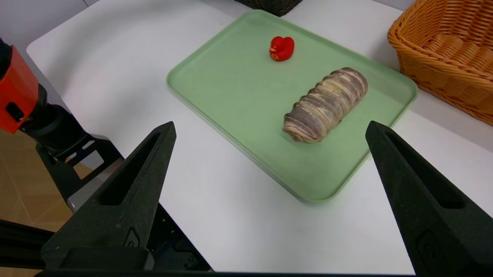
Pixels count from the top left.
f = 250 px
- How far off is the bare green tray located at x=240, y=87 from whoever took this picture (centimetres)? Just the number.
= 45.6
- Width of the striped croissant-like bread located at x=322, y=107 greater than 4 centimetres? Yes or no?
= yes
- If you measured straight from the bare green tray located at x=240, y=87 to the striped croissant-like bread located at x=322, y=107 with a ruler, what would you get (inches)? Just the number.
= 6.4
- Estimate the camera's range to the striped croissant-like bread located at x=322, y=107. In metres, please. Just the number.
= 0.359
